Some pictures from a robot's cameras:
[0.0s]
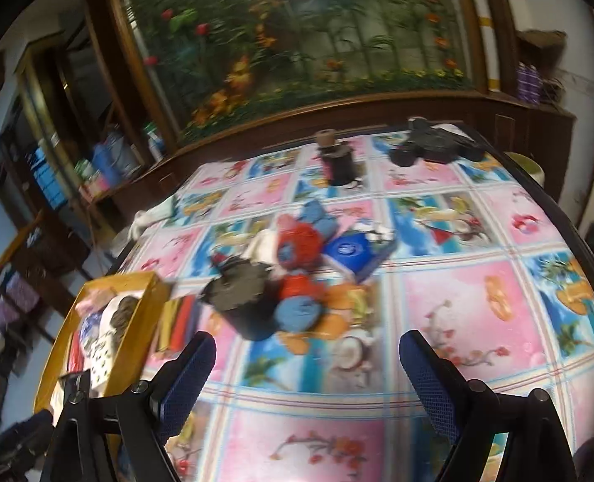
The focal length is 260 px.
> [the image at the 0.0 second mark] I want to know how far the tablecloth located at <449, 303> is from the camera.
0.203 m.
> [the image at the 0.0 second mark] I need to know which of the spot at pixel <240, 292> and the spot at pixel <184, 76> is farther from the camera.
The spot at pixel <184, 76>.
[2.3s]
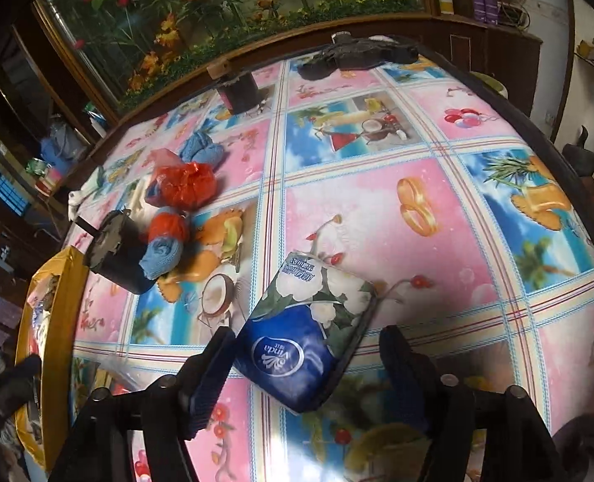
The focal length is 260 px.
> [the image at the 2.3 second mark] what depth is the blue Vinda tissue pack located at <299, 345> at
0.111 m.
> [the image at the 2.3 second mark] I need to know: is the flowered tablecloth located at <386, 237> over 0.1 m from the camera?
Yes.
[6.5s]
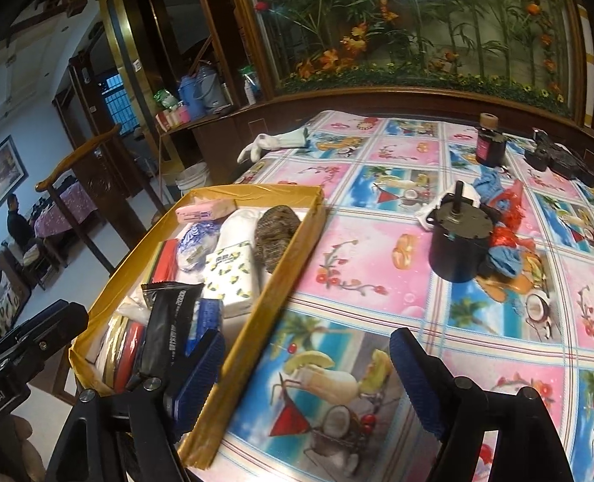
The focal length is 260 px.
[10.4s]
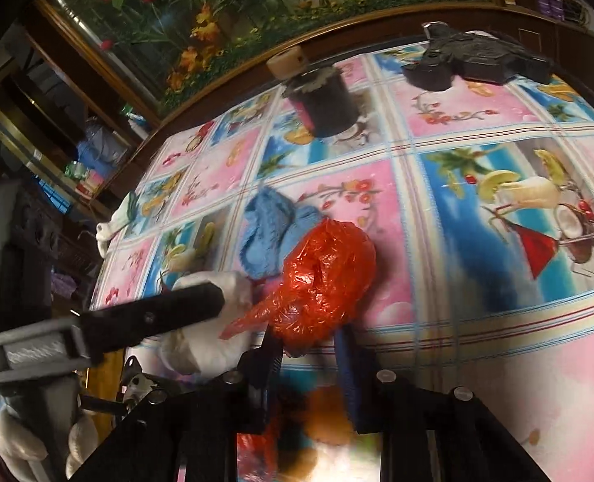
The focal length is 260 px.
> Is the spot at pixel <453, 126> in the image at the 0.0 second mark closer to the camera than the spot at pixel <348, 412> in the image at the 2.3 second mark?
No.
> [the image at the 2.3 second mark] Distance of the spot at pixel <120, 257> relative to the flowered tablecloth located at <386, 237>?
0.201 m.
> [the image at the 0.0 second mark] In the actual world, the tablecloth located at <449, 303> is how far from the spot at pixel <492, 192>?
0.221 m.
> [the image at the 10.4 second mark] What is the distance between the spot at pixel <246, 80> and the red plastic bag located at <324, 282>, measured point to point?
1.142 m.
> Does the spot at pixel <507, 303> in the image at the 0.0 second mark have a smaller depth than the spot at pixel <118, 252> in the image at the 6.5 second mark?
Yes.
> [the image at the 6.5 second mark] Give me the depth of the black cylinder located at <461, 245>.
0.177 m.
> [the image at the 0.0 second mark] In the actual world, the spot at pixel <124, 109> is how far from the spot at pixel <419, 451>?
1.927 m.
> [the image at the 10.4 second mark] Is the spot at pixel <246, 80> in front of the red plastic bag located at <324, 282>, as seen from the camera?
No.
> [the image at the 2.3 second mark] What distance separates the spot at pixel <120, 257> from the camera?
0.171 m.
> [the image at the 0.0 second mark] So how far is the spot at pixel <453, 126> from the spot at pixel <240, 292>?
0.616 m.
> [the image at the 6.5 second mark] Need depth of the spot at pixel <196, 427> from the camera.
0.124 m.
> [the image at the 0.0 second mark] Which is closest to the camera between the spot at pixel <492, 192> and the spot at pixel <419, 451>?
The spot at pixel <419, 451>.
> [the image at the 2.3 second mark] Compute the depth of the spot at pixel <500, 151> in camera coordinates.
0.162 m.
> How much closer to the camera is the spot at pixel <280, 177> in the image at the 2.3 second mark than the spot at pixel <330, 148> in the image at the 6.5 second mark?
0.272 m.
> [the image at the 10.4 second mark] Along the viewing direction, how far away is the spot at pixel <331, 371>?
0.097 m.
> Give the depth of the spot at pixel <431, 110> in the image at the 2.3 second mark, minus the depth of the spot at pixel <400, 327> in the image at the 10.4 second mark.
0.127 m.
